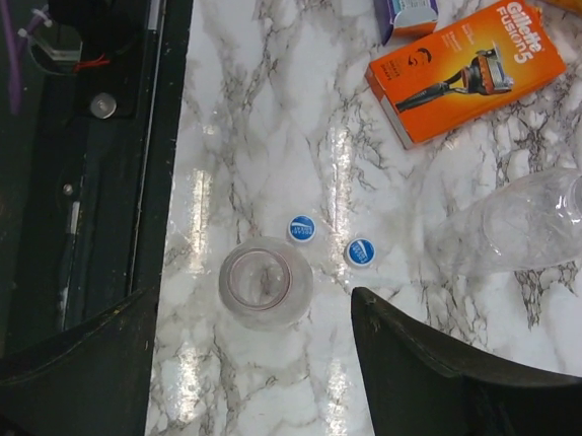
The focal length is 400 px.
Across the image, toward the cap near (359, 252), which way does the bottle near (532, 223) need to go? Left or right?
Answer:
left
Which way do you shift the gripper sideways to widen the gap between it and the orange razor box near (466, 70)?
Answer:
left
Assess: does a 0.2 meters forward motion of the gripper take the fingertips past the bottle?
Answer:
Yes.
